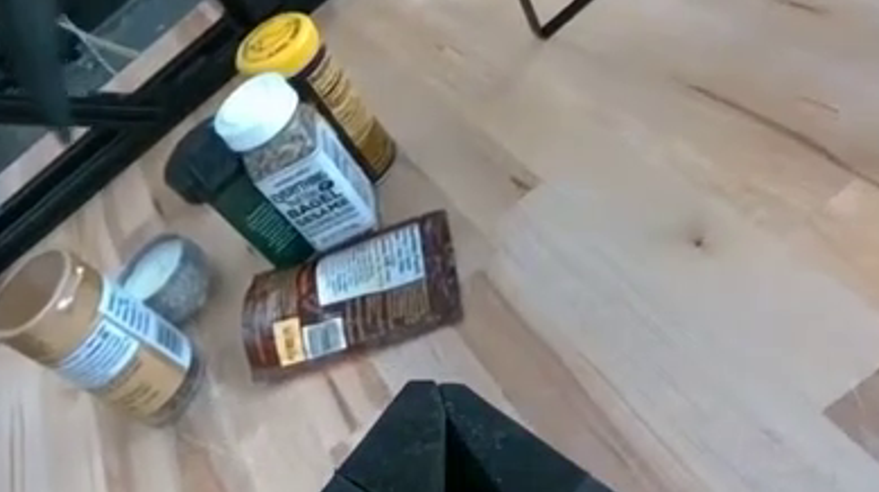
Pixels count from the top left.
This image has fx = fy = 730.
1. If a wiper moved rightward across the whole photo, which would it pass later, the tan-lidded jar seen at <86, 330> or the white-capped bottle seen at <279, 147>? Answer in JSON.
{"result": "the white-capped bottle"}
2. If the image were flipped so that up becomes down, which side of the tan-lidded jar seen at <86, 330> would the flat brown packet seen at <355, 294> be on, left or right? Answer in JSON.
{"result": "right"}
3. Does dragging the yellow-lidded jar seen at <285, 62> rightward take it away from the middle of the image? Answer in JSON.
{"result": "no"}
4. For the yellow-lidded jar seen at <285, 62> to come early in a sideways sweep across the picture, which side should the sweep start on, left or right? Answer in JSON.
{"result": "left"}
